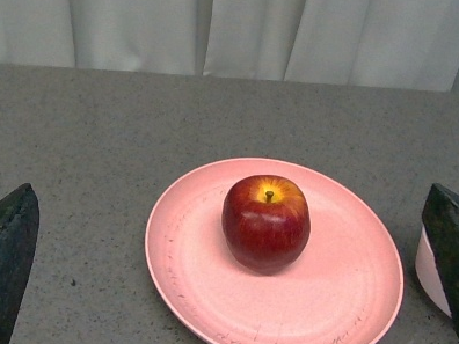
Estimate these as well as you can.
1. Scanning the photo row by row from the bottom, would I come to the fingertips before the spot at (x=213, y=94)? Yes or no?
yes
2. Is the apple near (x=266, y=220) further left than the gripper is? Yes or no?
no
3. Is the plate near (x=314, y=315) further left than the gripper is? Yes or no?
no
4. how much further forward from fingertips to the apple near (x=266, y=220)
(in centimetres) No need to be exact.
20 cm
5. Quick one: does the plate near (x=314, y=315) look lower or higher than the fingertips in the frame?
lower
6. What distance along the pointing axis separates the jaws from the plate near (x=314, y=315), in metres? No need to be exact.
0.17 m
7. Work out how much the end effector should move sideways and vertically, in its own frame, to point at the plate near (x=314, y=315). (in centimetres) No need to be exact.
right by 10 cm, then down by 27 cm
